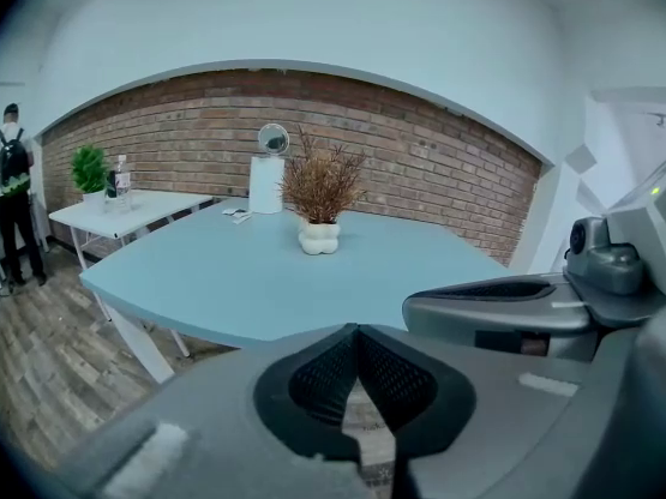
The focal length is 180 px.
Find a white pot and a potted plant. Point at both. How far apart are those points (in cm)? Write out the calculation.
White pot: at (316, 238), depth ≈ 41.4 cm
Potted plant: at (321, 182), depth ≈ 36.1 cm
Gap in the image plane ≈ 11.5 cm
Depth gap = 41.4 − 36.1 = 5.3 cm
Total distance = √(gap in the image plane² + depth gap²) = √(11.5² + 5.3²) = 12.7 cm
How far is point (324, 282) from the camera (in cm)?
33.6
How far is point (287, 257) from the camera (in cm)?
39.4
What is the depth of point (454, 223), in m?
1.070
